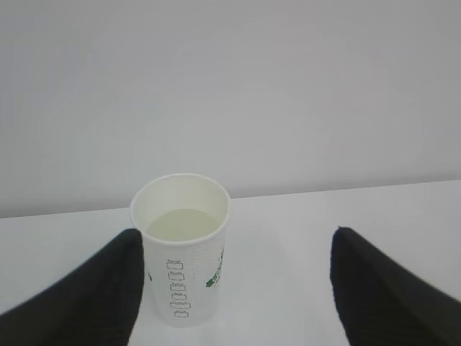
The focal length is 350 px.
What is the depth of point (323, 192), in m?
0.500
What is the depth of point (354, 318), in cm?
10.0
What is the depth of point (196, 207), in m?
0.328
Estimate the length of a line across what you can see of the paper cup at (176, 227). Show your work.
Real size ≈ 13.0 cm
Endpoints: (164, 320), (184, 173)
Size in pixels = √((184 − 164)² + (320 − 173)²) = 148 px
